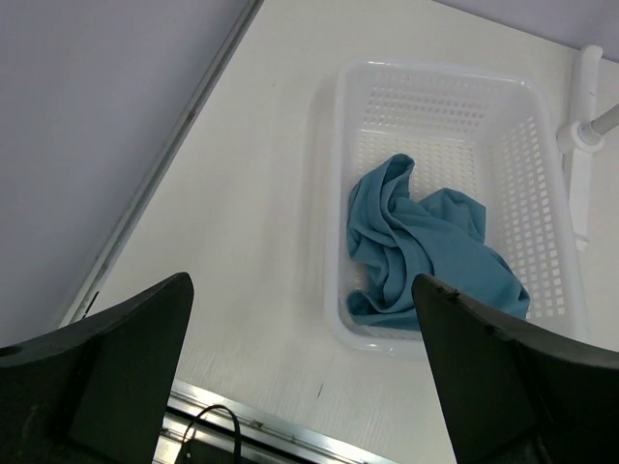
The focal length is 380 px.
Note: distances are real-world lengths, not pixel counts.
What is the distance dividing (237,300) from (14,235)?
8.99 inches

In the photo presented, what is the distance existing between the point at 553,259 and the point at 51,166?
0.524 metres

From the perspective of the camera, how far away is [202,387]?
41.4 cm

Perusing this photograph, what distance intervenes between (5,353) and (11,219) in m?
0.342

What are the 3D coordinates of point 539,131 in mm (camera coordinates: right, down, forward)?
(277, -126, 453)

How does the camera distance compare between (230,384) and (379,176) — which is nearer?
(230,384)

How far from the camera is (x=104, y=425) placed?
8.4 cm

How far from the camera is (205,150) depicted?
512 mm

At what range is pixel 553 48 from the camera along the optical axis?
2.091 ft

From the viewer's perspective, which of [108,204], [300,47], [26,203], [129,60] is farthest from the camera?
[300,47]

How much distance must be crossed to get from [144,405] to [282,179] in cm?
42.1

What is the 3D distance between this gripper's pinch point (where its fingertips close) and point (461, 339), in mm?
63

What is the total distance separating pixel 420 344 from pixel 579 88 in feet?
1.726

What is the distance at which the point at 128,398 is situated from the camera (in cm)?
9.5

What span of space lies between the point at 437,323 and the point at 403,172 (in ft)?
1.278

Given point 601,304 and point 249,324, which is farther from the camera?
point 601,304

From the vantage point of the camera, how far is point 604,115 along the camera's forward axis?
20.18 inches

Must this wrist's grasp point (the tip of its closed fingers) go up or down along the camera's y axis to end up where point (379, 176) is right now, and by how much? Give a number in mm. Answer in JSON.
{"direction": "up", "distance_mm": 93}

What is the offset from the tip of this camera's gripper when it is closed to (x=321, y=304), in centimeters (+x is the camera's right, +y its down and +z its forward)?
(1.5, 6.3, 30.6)

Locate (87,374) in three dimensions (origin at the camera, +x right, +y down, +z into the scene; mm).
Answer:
(-46, 29, 77)

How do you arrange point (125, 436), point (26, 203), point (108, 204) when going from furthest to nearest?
point (108, 204), point (26, 203), point (125, 436)

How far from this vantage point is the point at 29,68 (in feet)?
0.986

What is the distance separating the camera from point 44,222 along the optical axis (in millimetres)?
379

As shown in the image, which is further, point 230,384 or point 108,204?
point 108,204

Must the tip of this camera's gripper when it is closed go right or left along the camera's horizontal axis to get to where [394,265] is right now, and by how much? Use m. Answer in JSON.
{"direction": "right", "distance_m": 0.093}

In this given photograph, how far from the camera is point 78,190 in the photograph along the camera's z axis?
41.1 centimetres

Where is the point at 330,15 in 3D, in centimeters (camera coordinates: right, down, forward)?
(3.2, -36.2, 61.6)
